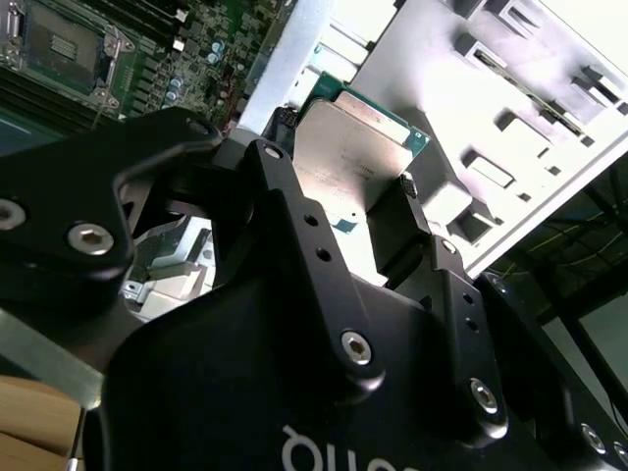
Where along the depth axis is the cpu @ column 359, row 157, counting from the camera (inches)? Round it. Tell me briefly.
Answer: The cpu @ column 359, row 157 sits 6in from the camera.
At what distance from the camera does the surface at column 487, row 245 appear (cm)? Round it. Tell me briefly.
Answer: From the lens, the surface at column 487, row 245 is about 48cm away.
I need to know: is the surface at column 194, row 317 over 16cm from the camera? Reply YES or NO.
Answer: NO
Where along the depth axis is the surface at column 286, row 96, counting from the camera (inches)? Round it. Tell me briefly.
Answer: The camera sees the surface at column 286, row 96 at a depth of 8in.
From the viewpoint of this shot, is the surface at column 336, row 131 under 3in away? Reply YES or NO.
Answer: NO
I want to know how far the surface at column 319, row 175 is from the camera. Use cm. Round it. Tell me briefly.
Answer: The surface at column 319, row 175 sits 15cm from the camera.
